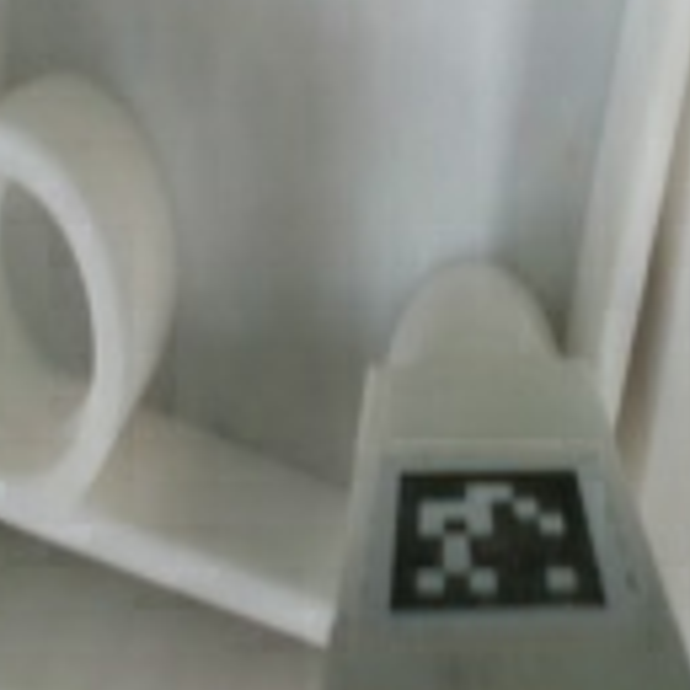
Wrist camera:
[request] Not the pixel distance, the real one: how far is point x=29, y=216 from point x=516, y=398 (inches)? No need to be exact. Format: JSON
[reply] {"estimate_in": 3}
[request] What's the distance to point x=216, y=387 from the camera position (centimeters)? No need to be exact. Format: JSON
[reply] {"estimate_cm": 15}
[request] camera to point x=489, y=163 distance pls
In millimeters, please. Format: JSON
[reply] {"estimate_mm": 136}
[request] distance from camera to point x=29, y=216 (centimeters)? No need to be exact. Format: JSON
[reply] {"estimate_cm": 15}
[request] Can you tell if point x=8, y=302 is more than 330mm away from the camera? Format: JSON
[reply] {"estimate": false}
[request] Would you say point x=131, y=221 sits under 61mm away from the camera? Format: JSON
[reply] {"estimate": false}
